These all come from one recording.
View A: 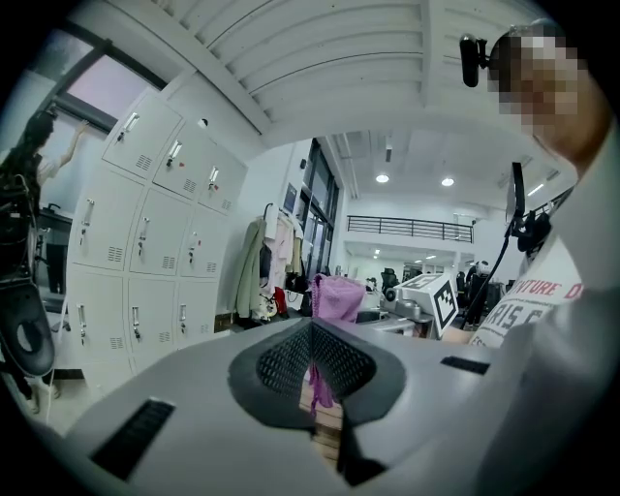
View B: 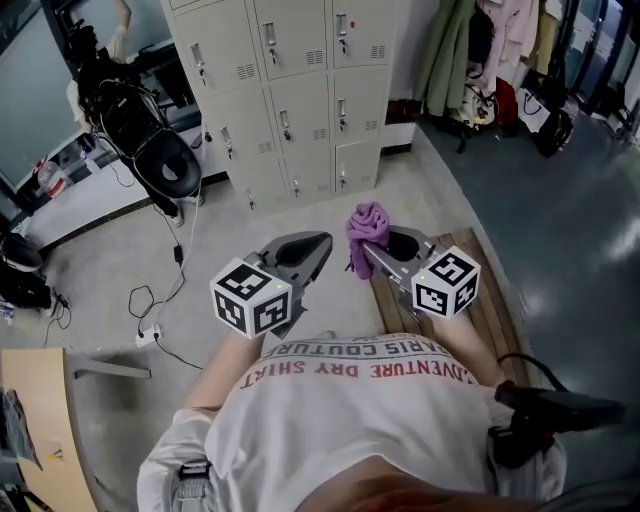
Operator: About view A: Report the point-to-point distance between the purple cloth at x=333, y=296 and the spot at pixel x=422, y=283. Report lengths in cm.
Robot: 14 centimeters
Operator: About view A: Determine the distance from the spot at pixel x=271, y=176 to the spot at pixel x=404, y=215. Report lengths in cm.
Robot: 619 centimeters
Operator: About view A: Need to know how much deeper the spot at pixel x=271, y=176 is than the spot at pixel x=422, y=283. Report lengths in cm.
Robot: 186 centimeters
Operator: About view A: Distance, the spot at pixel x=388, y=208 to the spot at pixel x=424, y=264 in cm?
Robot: 315 centimeters
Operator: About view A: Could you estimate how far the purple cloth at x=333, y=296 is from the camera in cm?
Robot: 14 centimeters
